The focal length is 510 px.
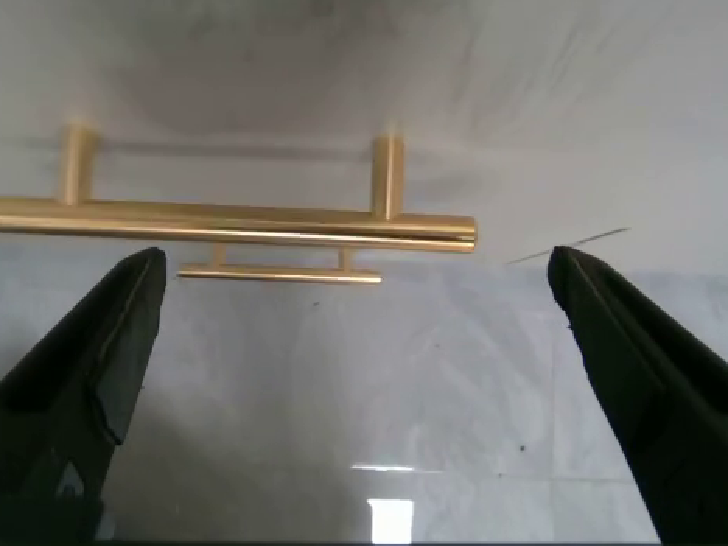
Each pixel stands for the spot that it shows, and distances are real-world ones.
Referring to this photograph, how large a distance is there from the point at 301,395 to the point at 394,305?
0.14m

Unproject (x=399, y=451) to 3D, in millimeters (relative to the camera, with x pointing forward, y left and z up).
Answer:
(546, -35, -191)

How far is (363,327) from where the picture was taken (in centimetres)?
55.7

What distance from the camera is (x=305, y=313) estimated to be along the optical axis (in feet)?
1.83

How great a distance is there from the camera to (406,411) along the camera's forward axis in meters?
0.55

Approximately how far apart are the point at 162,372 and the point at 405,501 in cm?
29.7

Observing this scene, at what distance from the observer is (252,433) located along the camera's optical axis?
0.54m

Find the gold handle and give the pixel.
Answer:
[224,224]

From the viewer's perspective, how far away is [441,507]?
1.774 ft

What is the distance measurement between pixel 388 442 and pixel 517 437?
136mm

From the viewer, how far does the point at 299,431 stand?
1.789ft

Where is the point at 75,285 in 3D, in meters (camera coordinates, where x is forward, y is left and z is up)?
(0.542, 0.324, -0.014)

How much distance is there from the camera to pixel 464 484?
1.784 ft

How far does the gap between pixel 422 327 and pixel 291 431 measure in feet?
0.59

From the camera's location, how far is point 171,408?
540 mm
